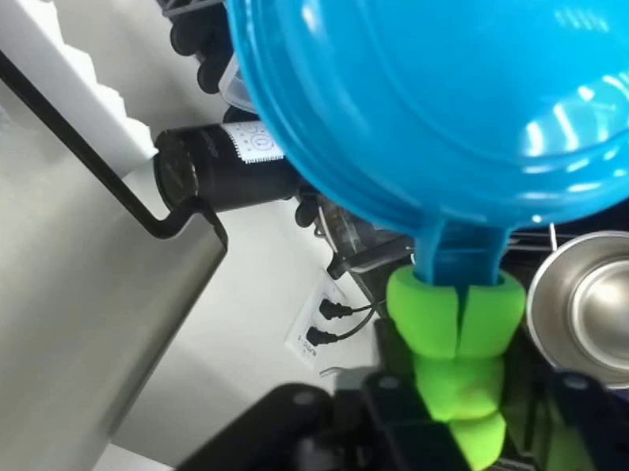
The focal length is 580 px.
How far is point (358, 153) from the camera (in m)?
0.113
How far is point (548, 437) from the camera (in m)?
0.130
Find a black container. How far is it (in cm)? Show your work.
Position in the image: (222, 163)
Endpoints: (222, 125), (232, 208)
Size in pixels = sqrt((232 - 222)^2 + (208 - 125)^2) = 84 px
Real size: about 7.1 cm
Distance from the camera = focal length * real size / size in pixels = 580 * 7.1 / 84 = 49.0 cm
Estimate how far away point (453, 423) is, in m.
0.151
